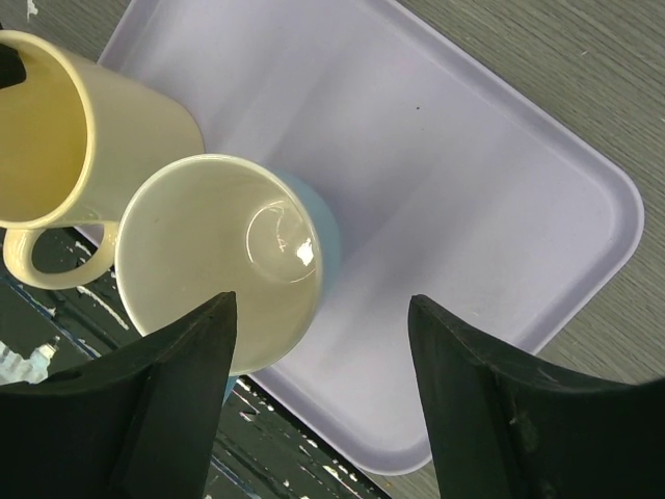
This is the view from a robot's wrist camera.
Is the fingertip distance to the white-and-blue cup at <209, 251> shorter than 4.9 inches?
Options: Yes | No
Yes
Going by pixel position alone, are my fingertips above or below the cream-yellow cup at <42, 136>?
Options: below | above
below
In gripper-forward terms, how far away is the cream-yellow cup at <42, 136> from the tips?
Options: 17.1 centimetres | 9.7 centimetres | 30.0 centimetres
9.7 centimetres
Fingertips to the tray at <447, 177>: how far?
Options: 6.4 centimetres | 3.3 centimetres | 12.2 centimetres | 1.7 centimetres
12.2 centimetres
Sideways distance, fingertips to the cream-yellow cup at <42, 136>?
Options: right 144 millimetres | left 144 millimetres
left 144 millimetres
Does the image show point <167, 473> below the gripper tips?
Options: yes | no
yes
